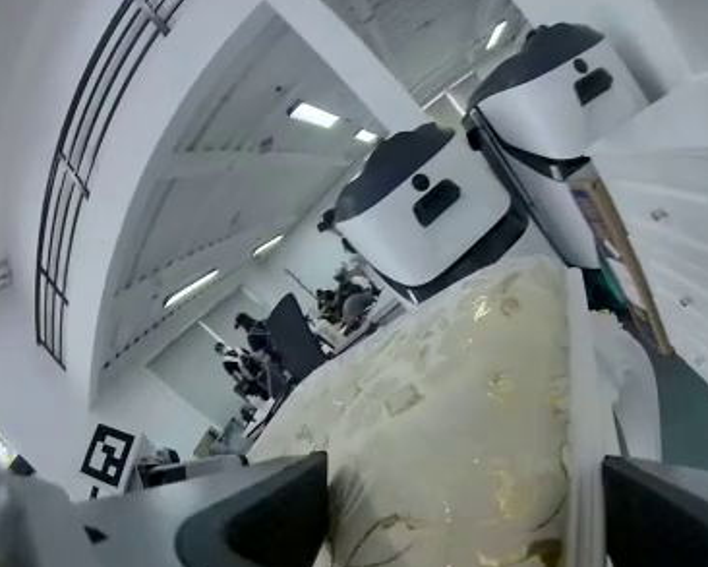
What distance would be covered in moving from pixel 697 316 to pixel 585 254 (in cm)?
60.8

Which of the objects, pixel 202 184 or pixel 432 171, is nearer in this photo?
pixel 432 171

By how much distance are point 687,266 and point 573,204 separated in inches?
21.99

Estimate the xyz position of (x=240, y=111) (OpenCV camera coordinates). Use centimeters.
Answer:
(-119.1, -166.9, 284.6)

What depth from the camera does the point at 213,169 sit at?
314.6cm

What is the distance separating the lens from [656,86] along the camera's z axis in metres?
0.597

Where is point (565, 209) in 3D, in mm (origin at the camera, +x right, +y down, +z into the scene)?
(729, -293, 855)

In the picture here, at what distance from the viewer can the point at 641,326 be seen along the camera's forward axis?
0.672m

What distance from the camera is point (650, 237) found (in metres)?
0.398

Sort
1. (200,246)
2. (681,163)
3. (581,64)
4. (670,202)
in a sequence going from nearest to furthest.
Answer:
(681,163), (670,202), (581,64), (200,246)

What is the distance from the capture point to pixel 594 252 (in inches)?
32.52

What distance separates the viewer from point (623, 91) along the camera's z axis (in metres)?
0.625

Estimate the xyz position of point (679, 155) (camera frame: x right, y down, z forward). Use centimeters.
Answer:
(40.6, -19.8, 21.9)

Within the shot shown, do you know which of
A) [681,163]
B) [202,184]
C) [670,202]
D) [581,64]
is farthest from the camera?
[202,184]

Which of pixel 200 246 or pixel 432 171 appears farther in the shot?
pixel 200 246

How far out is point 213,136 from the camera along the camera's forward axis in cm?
288.5

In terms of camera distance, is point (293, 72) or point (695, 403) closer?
point (695, 403)

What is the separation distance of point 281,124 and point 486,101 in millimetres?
3315

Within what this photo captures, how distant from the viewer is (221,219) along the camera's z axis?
4.667 meters

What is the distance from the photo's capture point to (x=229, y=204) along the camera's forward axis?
4427mm

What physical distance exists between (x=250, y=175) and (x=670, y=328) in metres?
4.582

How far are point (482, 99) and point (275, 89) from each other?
2.684 metres

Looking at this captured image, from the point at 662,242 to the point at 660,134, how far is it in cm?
22.5
